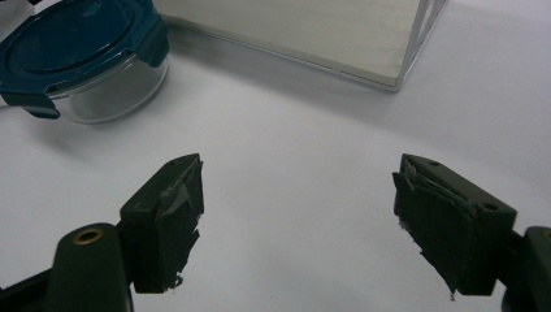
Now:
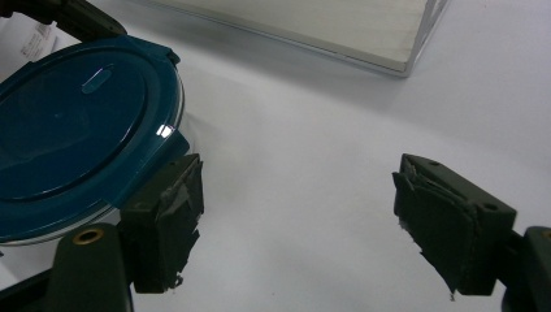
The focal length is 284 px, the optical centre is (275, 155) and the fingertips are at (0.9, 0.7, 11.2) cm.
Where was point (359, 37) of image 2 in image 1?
[352, 53]
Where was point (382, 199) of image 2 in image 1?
[378, 205]
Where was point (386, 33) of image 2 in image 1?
[377, 50]
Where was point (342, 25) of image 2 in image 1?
[335, 42]
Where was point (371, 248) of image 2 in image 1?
[367, 252]
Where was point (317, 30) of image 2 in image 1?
[312, 47]
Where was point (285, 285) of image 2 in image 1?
[282, 289]
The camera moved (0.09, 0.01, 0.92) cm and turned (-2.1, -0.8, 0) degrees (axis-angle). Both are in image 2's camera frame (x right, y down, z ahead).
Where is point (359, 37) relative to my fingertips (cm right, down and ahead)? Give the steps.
In image 1: (352, 53)
Lens distortion: small
Corrected for the turn = (352, 53) rotated by (2.1, 0.8, 0) degrees = (357, 41)
Parallax in y = 41 - 37 = 4 px, too small to triangulate
Depth by eye ≈ 25.1 cm
Right of the camera ≈ 7.5 cm
Down from the camera ≈ -10.6 cm
Offset = (right, down, depth) - fingertips = (7.5, -10.6, 25.1) - (0.9, 0.7, 11.2) = (6.6, -11.3, 13.9) cm
Between the fingers? no
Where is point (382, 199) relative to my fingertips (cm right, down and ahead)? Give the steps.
In image 1: (378, 205)
Lens distortion: small
Corrected for the turn = (378, 205) rotated by (2.1, 0.8, 0) degrees = (382, 195)
Parallax in y = 195 - 199 = -4 px, too small to triangulate
Depth by eye ≈ 18.8 cm
Right of the camera = (x - centre x) × depth / focal length = (382 - 275) × 18.8 / 284 = 7.1 cm
Down from the camera = (y - centre y) × depth / focal length = (199 - 155) × 18.8 / 284 = 2.9 cm
Offset = (right, down, depth) - fingertips = (7.1, 2.9, 18.8) - (0.9, 0.7, 11.2) = (6.2, 2.2, 7.6) cm
Between the fingers? no
